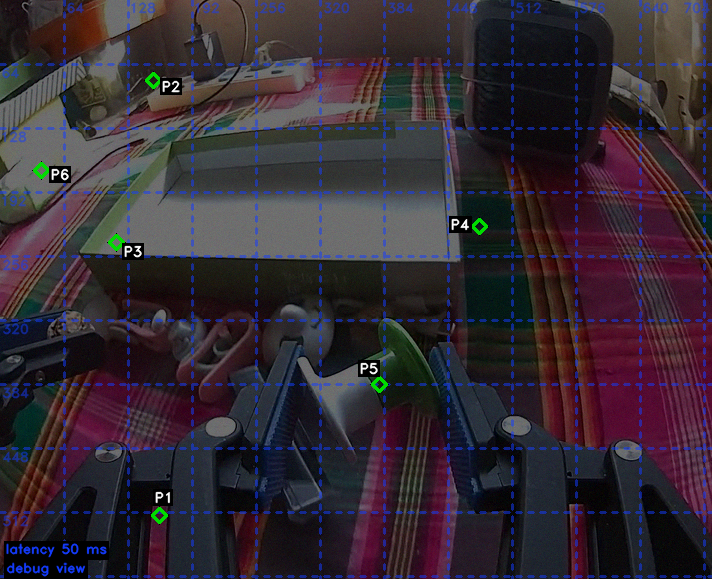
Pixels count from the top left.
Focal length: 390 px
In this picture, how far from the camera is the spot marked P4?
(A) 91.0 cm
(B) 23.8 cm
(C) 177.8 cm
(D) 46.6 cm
(B)
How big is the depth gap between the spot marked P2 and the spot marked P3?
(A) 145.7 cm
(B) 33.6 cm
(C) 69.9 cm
(B)
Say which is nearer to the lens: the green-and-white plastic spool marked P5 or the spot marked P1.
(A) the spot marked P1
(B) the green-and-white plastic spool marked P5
(B)
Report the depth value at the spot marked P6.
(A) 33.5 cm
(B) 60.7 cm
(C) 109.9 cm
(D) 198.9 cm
(A)
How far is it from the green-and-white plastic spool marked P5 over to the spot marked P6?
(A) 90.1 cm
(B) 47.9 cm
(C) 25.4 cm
(B)
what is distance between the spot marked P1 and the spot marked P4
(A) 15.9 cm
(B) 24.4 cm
(B)
